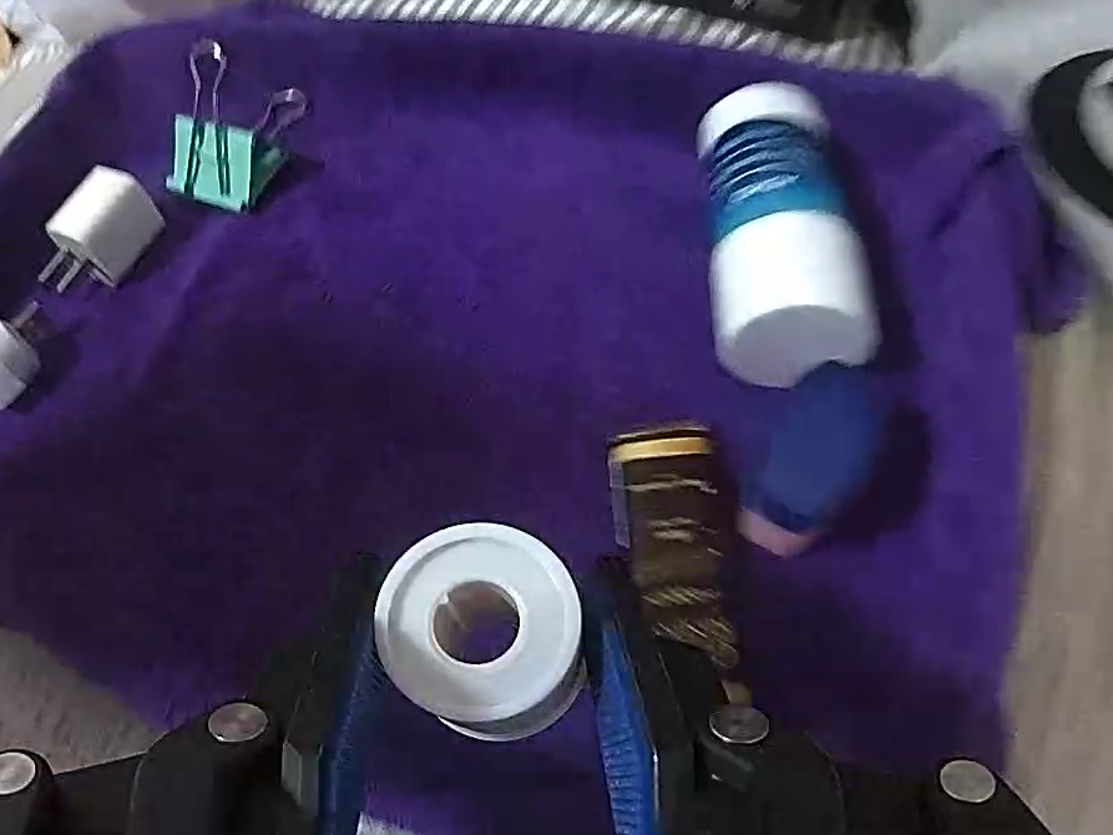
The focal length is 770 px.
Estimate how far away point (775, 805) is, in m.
0.06
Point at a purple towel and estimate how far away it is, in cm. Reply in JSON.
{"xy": [469, 286], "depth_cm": 20.6}
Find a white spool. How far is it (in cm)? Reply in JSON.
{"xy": [469, 578], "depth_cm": 10.5}
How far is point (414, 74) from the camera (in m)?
0.24
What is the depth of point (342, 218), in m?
0.23
